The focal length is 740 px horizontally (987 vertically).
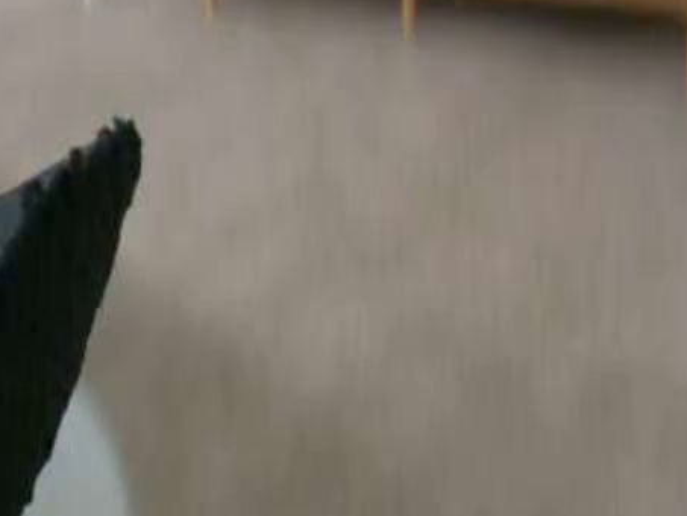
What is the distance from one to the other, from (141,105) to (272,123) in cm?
40.5

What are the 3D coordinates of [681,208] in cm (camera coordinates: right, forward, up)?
(50.7, 107.9, 5.5)

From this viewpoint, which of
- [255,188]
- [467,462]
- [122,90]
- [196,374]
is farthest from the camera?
[122,90]

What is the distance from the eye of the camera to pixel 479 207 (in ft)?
3.930

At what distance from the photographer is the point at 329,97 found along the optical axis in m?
1.607

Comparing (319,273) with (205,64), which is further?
(205,64)

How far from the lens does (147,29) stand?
2224 mm

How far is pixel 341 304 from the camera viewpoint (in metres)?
1.100

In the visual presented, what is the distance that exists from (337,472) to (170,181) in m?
0.752

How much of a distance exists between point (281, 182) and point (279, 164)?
0.057m

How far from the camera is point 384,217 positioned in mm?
1235

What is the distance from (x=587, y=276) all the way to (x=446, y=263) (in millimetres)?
207

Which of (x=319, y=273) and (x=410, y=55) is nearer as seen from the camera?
(x=319, y=273)

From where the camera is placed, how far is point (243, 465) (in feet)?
3.026

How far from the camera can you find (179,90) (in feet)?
5.953

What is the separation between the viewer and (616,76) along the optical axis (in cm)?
140.5

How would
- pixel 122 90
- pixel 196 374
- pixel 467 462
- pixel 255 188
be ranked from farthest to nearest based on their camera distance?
1. pixel 122 90
2. pixel 255 188
3. pixel 196 374
4. pixel 467 462

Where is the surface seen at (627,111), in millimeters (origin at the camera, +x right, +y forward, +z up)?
(517, 1305, 200)

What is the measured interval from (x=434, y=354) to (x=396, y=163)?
1.413 ft

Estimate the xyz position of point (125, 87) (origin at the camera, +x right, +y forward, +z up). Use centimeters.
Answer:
(-55.8, 190.5, 33.2)

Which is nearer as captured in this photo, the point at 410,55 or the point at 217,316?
the point at 217,316

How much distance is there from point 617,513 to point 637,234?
15.79 inches

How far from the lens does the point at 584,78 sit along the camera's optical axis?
4.704 ft
